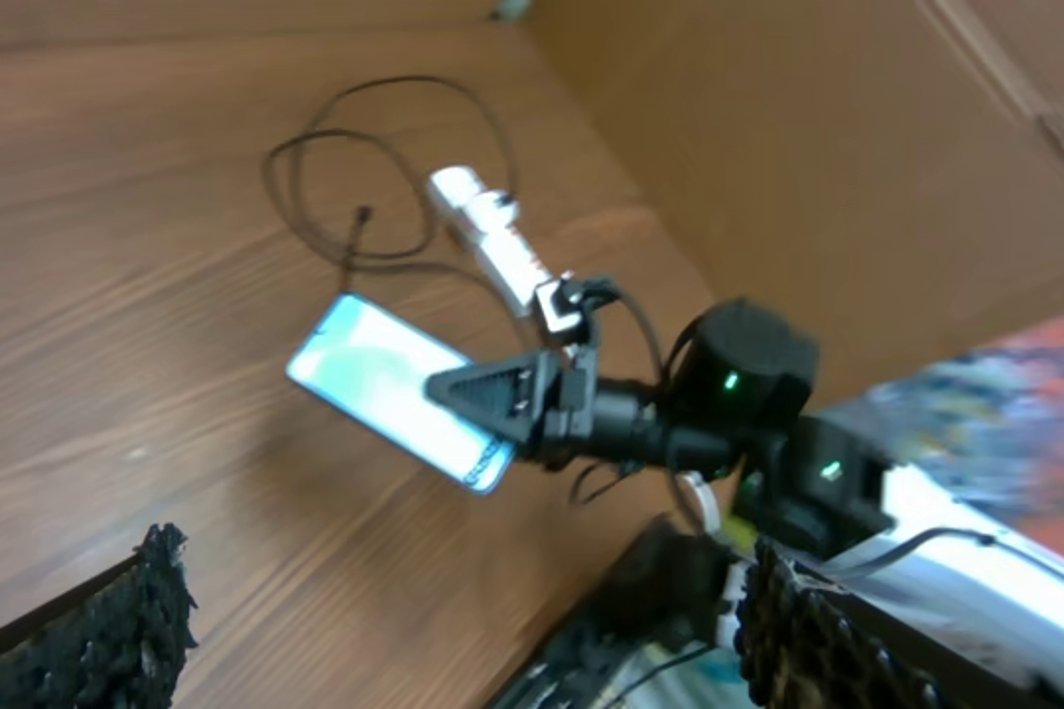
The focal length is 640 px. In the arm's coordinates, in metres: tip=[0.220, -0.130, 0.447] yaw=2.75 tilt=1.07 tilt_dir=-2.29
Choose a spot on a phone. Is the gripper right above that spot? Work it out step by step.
Phone: pixel (365, 361)
Going straight down, the gripper lands at: (125, 687)
Error right in the picture ~ 0.083 m
Error up in the picture ~ 0.198 m
Picture right, in the arm's axes = (cos(yaw), sin(yaw)) = (cos(2.75), sin(2.75)) = (-0.924, 0.382)
Picture up, in the arm's axes = (-sin(yaw), cos(yaw)) = (-0.382, -0.924)
Move = error right * picture right + error up * picture up = 0.083 * (-0.924, 0.382) + 0.198 * (-0.382, -0.924) = (-0.152, -0.151) m
New position = tip + move = (0.220, -0.130) + (-0.152, -0.151) = (0.068, -0.281) m
Distance to move = sqrt((-0.152)**2 + (-0.151)**2) = 0.214 m
Lined up (within 0.02 m)? 0.214 >= 0.02, so no
